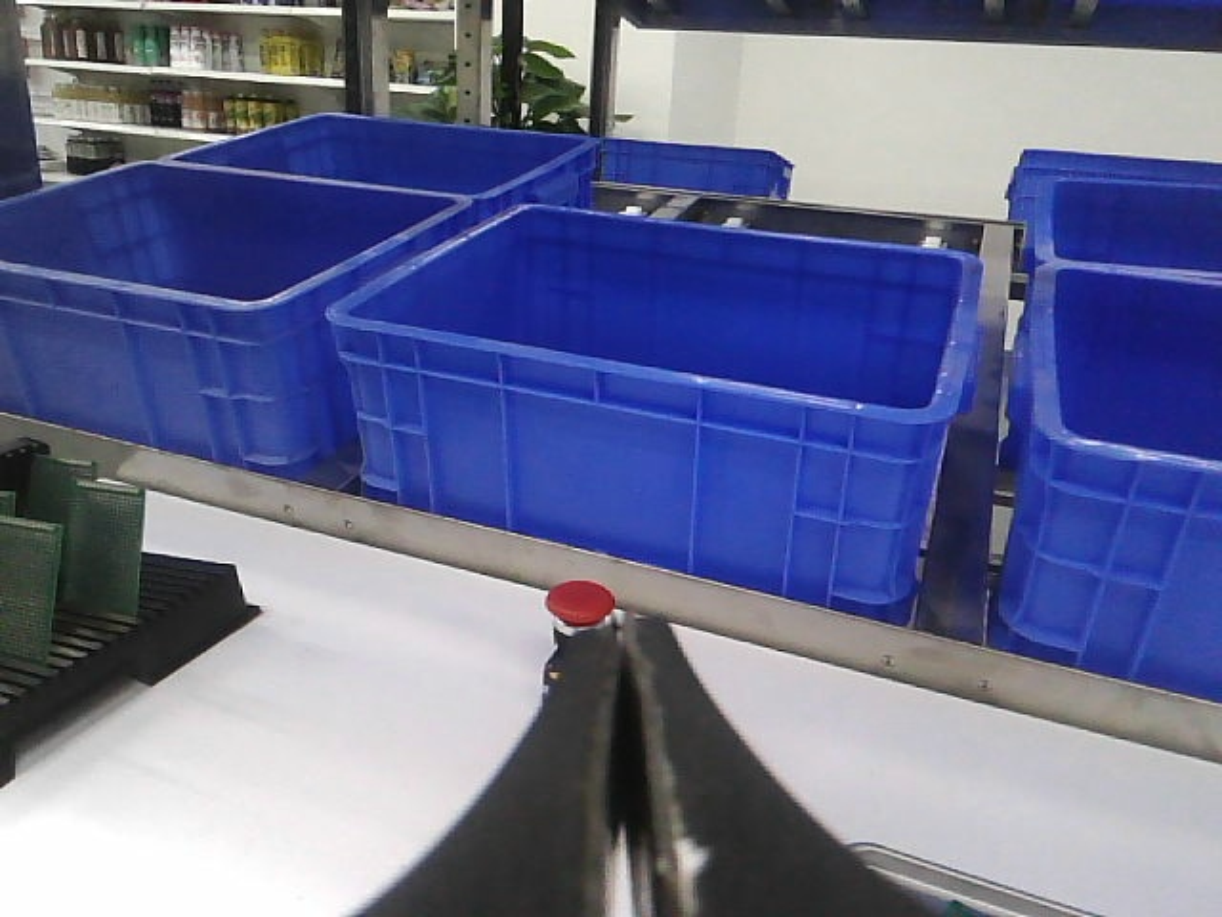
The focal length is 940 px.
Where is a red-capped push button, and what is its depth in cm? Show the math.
Location: (583, 602)
Edges: (547, 604), (613, 604)
Size in pixels = 613 − 547 = 66 px
Physical size ≈ 3.7 cm
Depth = focal length × physical size / size in pixels = 940 × 3.7 / 66 = 52.7 cm
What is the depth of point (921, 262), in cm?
78.9
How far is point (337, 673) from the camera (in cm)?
57.6
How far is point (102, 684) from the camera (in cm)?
52.6
